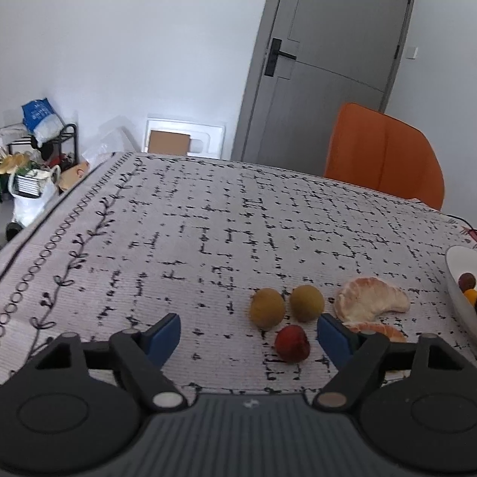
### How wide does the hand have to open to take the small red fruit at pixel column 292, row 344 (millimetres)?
21 millimetres or so.

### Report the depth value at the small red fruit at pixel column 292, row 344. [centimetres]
16.4 centimetres or so.

